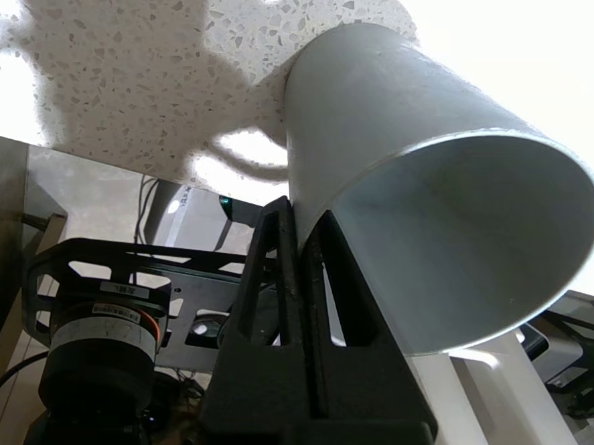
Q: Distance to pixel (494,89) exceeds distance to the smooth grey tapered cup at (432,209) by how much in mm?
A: 31
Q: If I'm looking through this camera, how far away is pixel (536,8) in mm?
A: 193
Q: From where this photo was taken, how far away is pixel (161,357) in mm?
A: 410
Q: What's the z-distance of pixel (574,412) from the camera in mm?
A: 676
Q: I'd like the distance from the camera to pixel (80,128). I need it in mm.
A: 190
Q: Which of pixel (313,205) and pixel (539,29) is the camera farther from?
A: pixel (539,29)
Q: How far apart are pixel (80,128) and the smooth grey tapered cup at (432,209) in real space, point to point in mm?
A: 157
